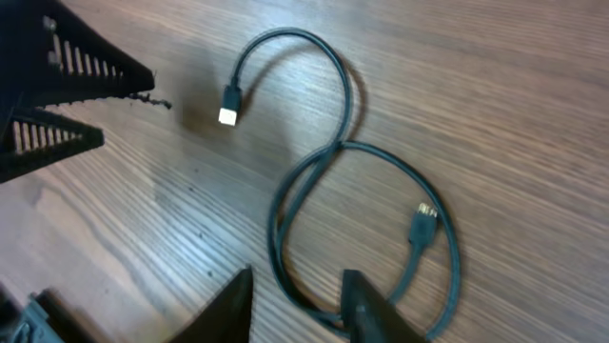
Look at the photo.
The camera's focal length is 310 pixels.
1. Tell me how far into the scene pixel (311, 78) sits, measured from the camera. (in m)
0.24 m
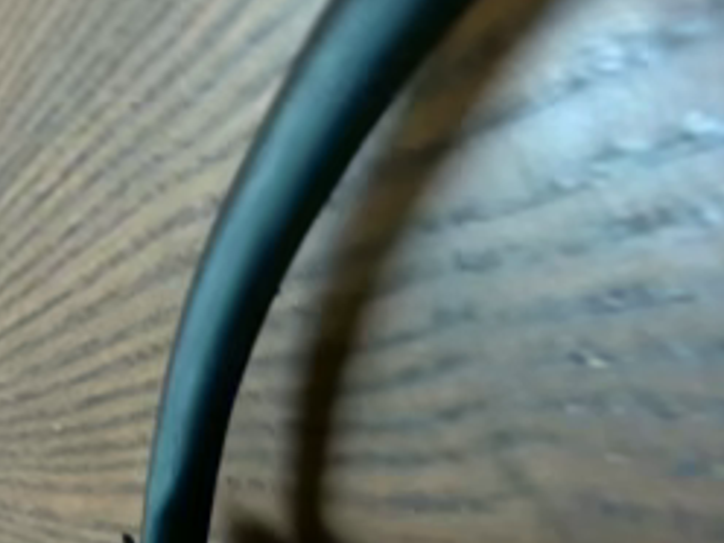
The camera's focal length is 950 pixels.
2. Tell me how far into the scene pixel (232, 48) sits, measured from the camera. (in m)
0.07 m
